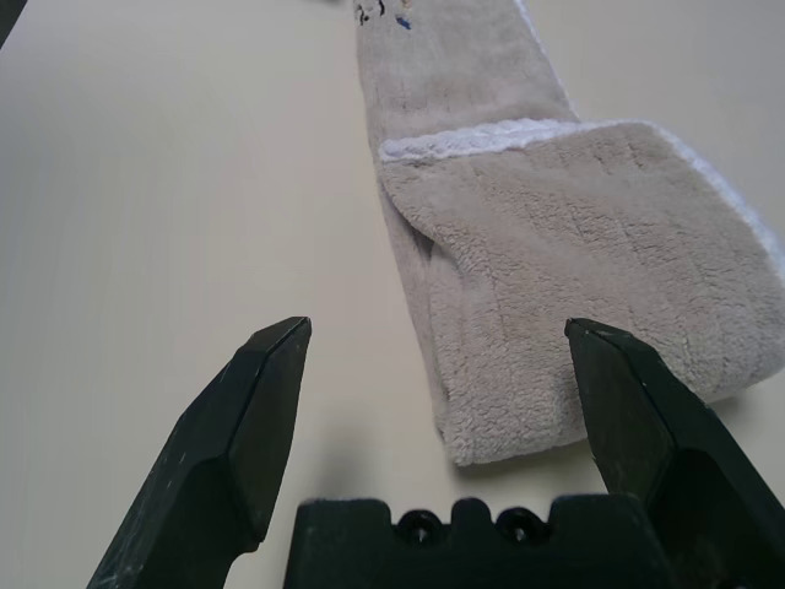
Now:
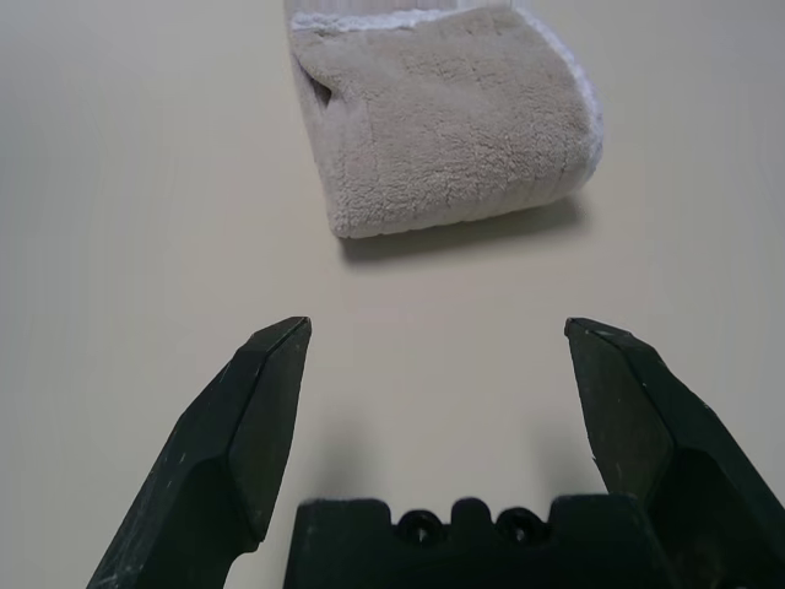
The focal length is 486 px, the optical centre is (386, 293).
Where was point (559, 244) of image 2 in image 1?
hidden
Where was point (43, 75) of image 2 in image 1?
[97, 195]
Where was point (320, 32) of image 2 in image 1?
[415, 163]
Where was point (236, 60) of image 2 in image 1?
[306, 167]
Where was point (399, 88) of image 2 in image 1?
[533, 262]
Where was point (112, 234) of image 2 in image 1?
[166, 407]
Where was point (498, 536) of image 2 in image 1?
on the gripper
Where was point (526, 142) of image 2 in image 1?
[711, 348]
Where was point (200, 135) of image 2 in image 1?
[268, 267]
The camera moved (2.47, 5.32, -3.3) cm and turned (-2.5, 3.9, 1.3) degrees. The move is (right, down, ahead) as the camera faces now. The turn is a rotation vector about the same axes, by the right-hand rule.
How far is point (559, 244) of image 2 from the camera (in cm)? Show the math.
Match in image 1: hidden, so can't triangulate
Estimated depth ≈ 21.4 cm
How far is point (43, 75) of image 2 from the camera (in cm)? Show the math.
Match in image 1: (97, 195)
Lens distortion: small
Without the rotation = (97, 195) rotated by (2.5, -3.9, -1.3) degrees = (45, 175)
Parallax in y = 175 − 75 = 100 px
Pixels from centre = 175 − 293 = -118 px
Depth = (focal length × move down − pixels from centre × move ahead) ÷ parallax = (486 × 5.32 − (-118) × (-3.3)) ÷ 100 = (2585.52 − 389.4) ÷ 100 = 2196.12 ÷ 100 = 22.0 cm
